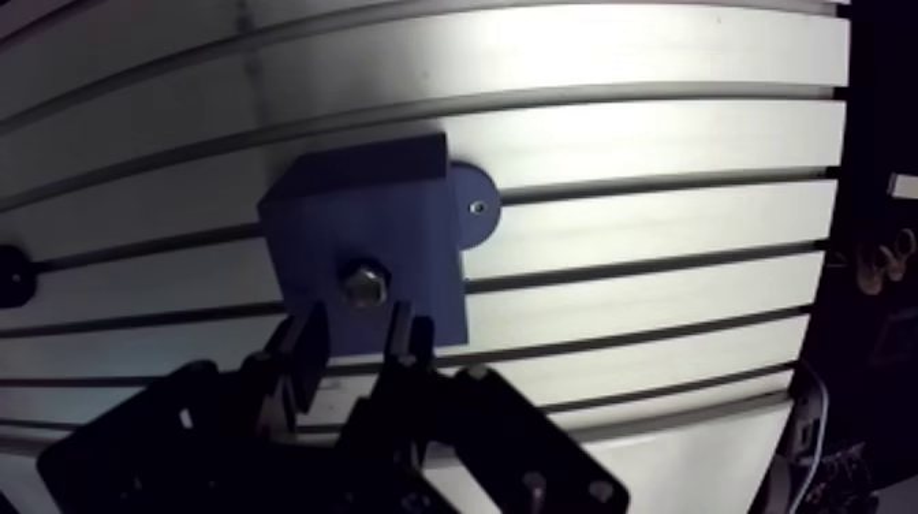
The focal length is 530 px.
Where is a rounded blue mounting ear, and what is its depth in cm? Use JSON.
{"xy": [473, 185], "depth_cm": 25.1}
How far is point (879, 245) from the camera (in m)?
1.260
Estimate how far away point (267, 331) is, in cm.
30.2
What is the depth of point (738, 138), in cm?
24.7
